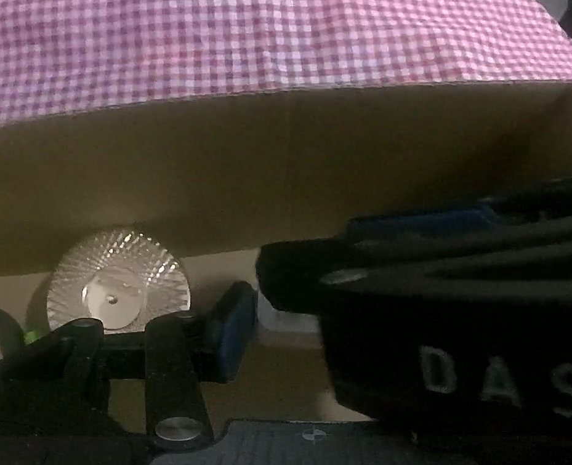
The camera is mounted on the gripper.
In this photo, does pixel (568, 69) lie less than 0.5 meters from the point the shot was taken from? yes
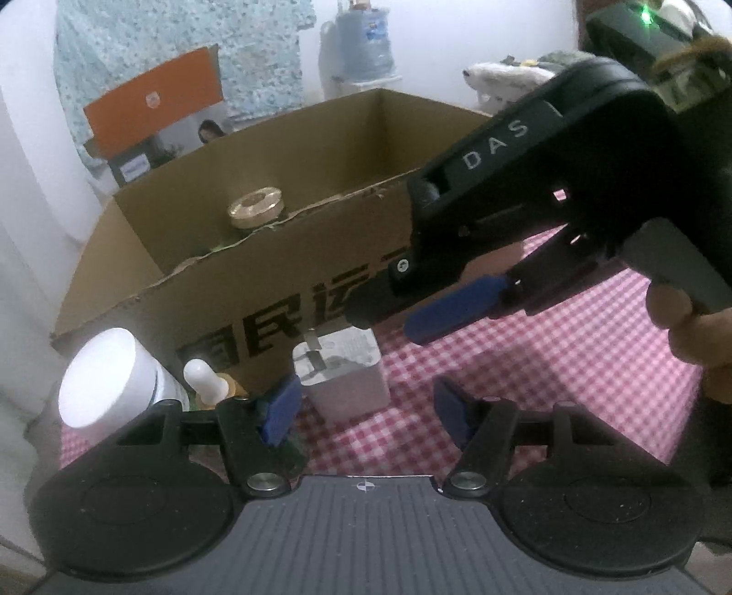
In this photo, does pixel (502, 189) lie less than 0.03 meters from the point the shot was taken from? no
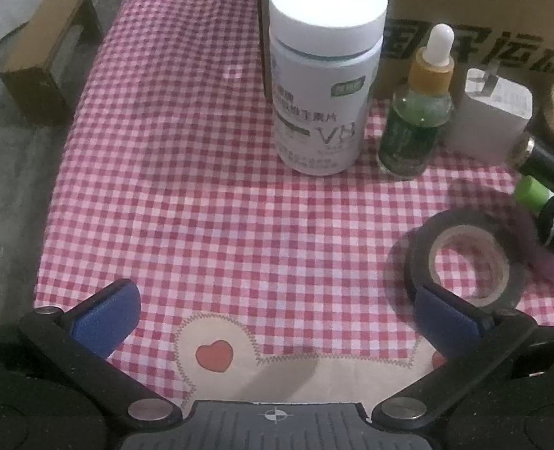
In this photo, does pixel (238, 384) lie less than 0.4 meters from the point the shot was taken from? yes
